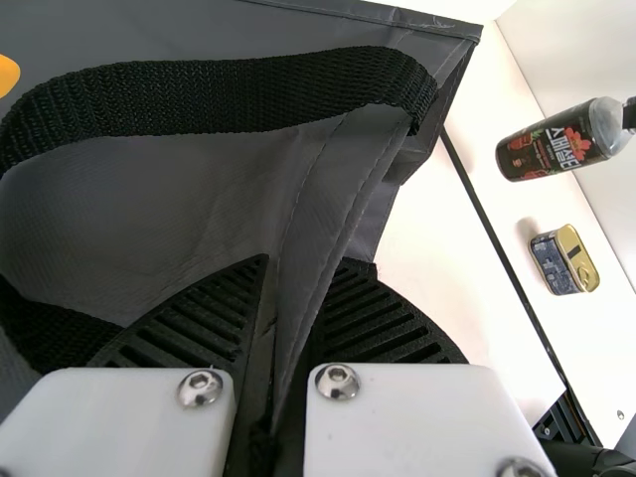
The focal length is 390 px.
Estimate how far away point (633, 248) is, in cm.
67.8
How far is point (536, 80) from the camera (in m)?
0.717
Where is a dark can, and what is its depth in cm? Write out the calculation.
Pixel: (566, 267)
Opposite edges: (548, 232), (579, 292)
Apparent span = √((579 − 548)² + (292 − 232)²) = 68 px
Physical span ≈ 9.3 cm
Distance from the camera = focal length × physical span ÷ apparent span = 390 × 9.3 ÷ 68 = 53.3 cm
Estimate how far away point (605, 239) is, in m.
0.699
